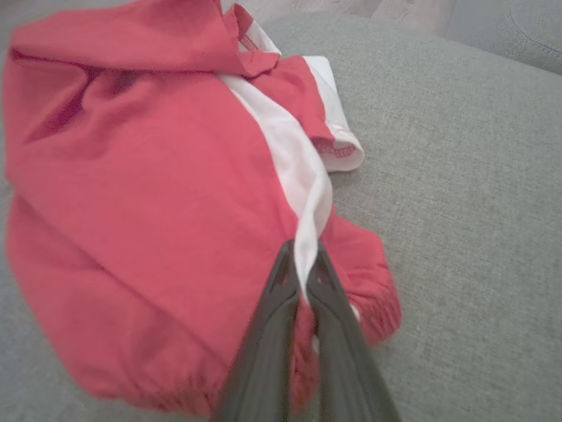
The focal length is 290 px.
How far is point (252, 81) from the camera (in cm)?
14.4
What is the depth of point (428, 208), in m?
0.131
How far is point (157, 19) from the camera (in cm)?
14.3
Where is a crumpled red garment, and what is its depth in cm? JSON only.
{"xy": [148, 193], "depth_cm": 11.4}
